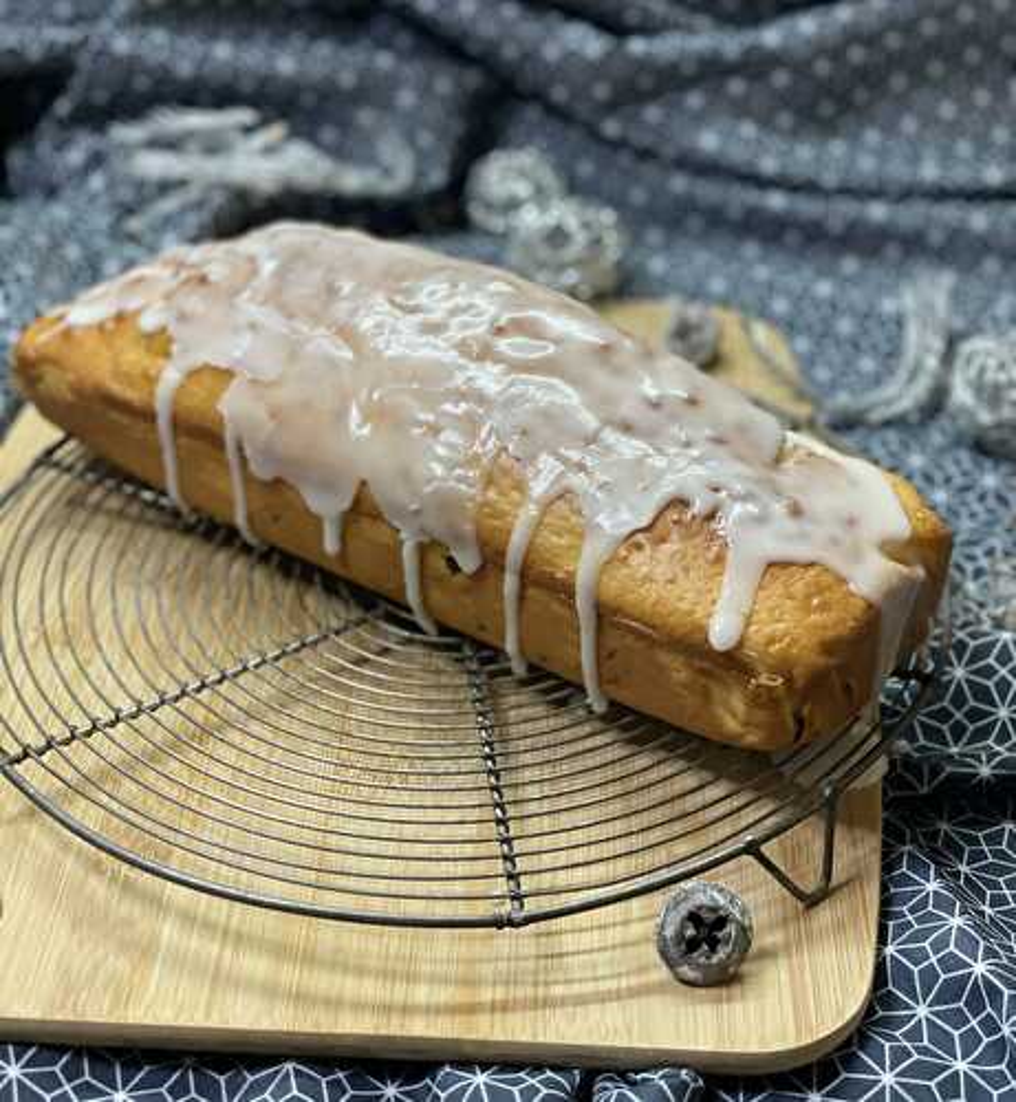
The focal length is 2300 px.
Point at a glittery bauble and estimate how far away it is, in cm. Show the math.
Location: (569, 247)
Edges: (510, 236), (620, 256)
Size in pixels = sqrt((620 - 510)**2 + (256 - 236)**2) = 112 px
Physical size ~ 4.2 cm
Depth = focal length * physical size / size in pixels = 2300 * 4.2 / 112 = 86.2 cm
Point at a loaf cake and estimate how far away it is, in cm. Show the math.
Location: (505, 474)
Edges: (56, 309), (922, 633)
Size in pixels = sqrt((922 - 56)**2 + (633 - 309)**2) = 925 px
Physical size ~ 26.8 cm
Depth = focal length * physical size / size in pixels = 2300 * 26.8 / 925 = 66.6 cm
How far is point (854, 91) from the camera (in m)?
0.920
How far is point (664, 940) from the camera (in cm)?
59.3
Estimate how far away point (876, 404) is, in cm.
82.5
